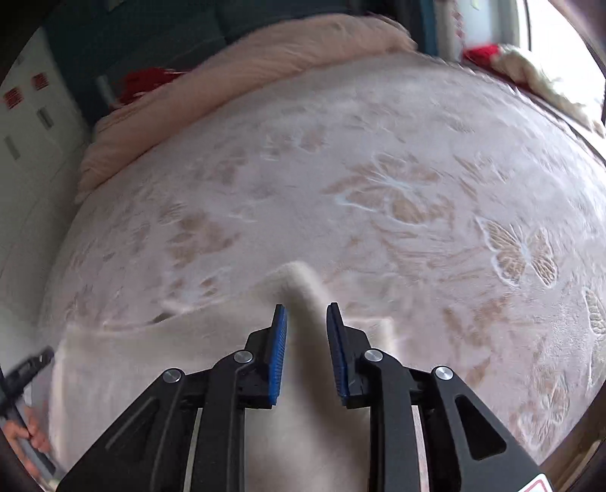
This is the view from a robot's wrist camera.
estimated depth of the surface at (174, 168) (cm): 48.3
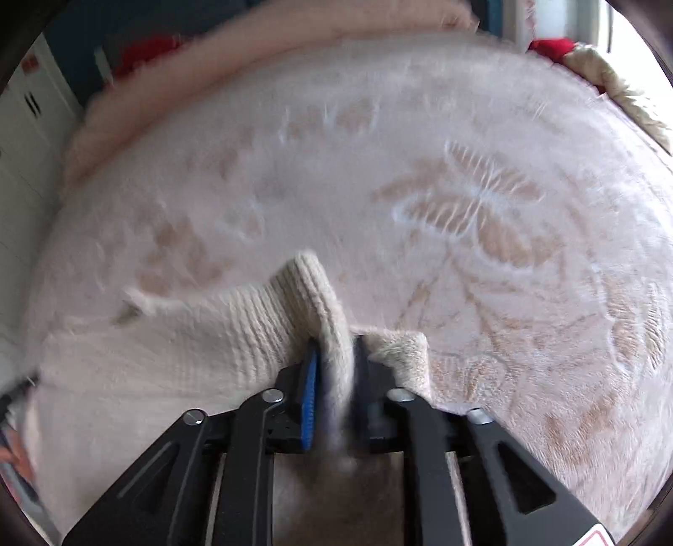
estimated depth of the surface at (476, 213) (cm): 16.7
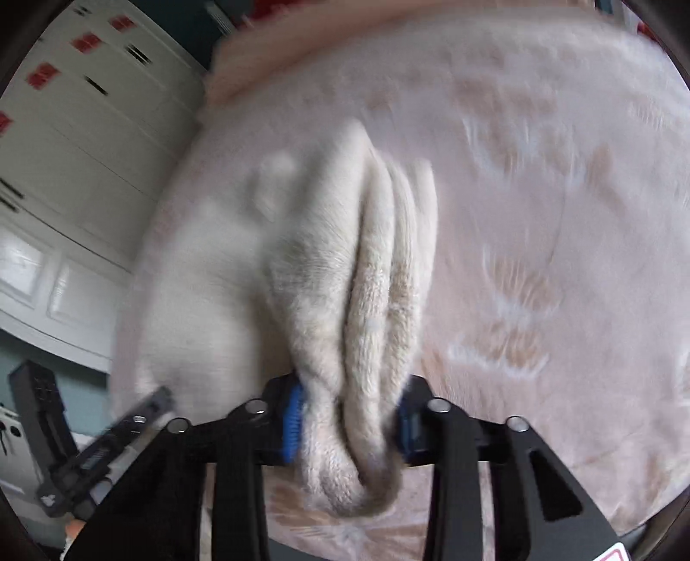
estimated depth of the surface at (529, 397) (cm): 10.6
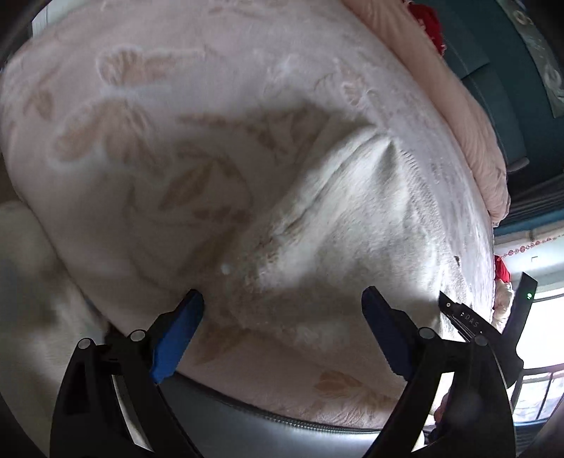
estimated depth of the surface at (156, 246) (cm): 10.1
